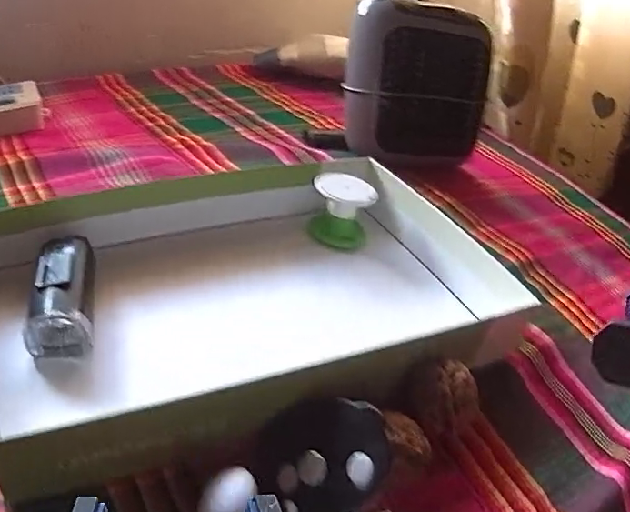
Measured in 3D, the distance from the spot at (621,392) to the spot at (597,481) is 7.6 cm.
Measured in 3D, the distance from the spot at (337,24) to the spot at (165,172) is 45.8 cm.
Measured in 3D, the distance from the spot at (553,90) to the spot at (4,194) is 89.5 cm.
Seen from the camera, the spot at (337,24) lies at a depth of 71.9 cm.
From the lens, the spot at (4,194) is about 32.0 cm away.
Of the spot at (621,392) and the spot at (553,90), the shallower in depth is the spot at (621,392).
Seen from the camera, the spot at (165,172) lies at a depth of 36.7 cm.
